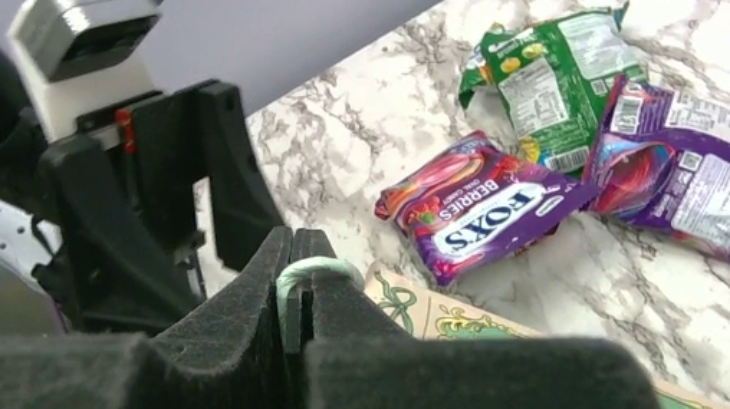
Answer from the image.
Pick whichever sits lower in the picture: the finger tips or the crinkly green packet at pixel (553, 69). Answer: the finger tips
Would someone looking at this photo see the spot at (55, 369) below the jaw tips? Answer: yes
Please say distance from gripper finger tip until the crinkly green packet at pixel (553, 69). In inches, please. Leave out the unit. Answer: 15.6
